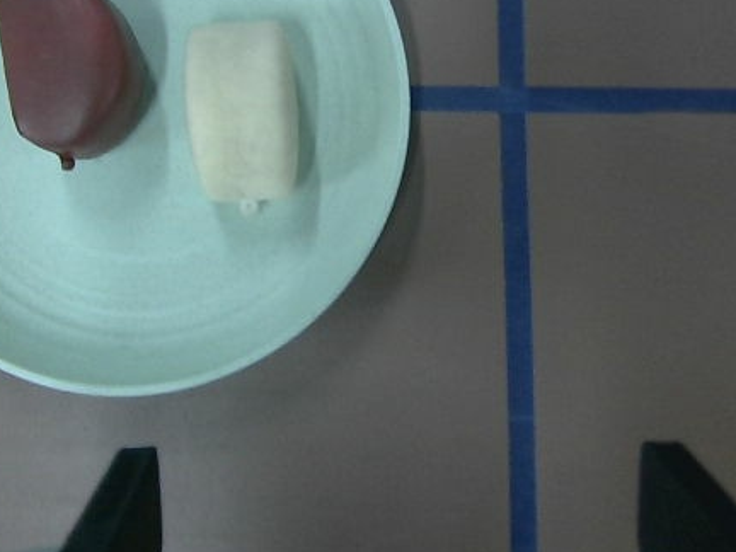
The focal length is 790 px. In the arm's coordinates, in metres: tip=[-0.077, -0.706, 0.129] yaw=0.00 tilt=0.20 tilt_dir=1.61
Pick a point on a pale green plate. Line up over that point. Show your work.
Pale green plate: pixel (99, 280)
Where the gripper would land: (371, 370)
Gap right in the picture ≈ -0.100 m
Gap up in the picture ≈ 0.035 m
Picture right, in the arm's axes = (cos(yaw), sin(yaw)) = (cos(0.00), sin(0.00)) = (1.000, 0.000)
Picture up, in the arm's axes = (-sin(yaw), cos(yaw)) = (0.000, 1.000)
Move = gap right × picture right + gap up × picture up = -0.100 × (1.000, 0.000) + 0.035 × (0.000, 1.000) = (-0.100, 0.035) m
Target = tip + move = (-0.077, -0.706) + (-0.100, 0.035) = (-0.177, -0.671) m
Length of the move = √((-0.100)² + 0.035²) = 0.106 m
Already lined up (within 0.02 m)? 0.106 ≥ 0.02, so no
